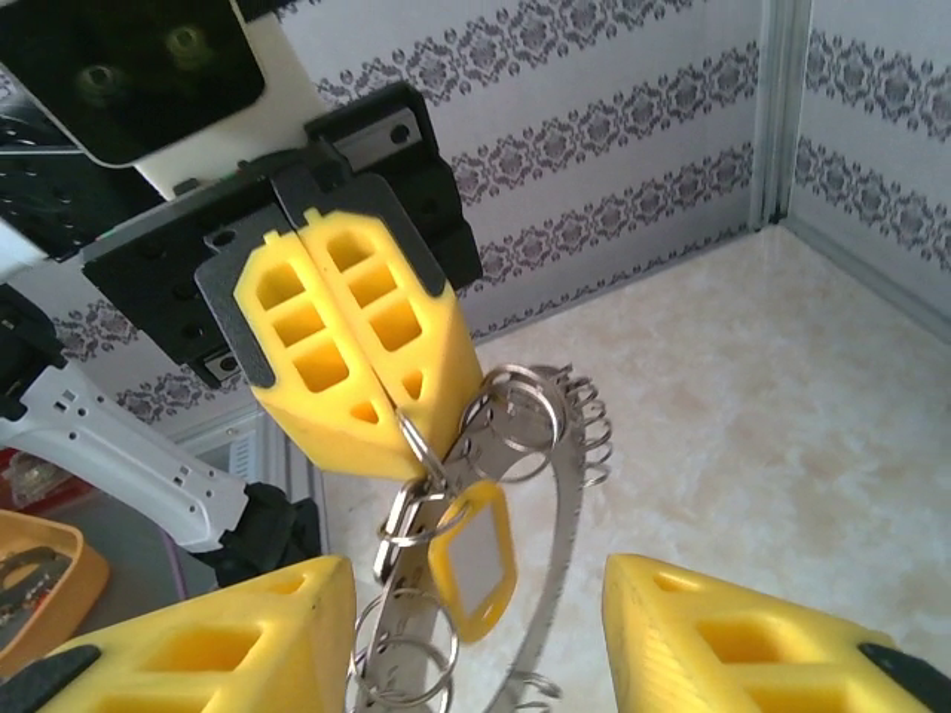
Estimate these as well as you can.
Input: to get to the hanging key at x=476, y=587, which way does the gripper go and how far on each axis
Measure in m.
Output: 0.000 m to the left, 0.024 m down and 0.022 m forward from the fingertips.
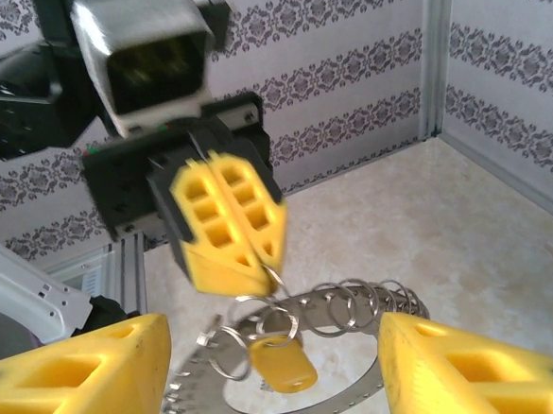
Input: to get to the key at x=282, y=364, which way does the gripper go and how far on each axis
Measure in m.
Output: 0.004 m to the right, 0.059 m down and 0.038 m forward from the fingertips.
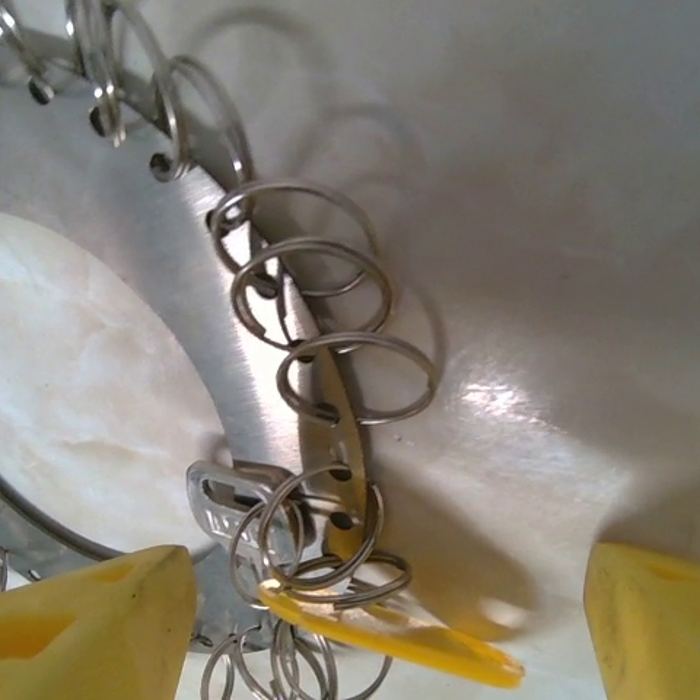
Input: to get to the key at x=394, y=639, which way does the gripper go and how far on each axis
Measure in m.
Output: 0.001 m to the right, 0.012 m down and 0.003 m back from the fingertips.
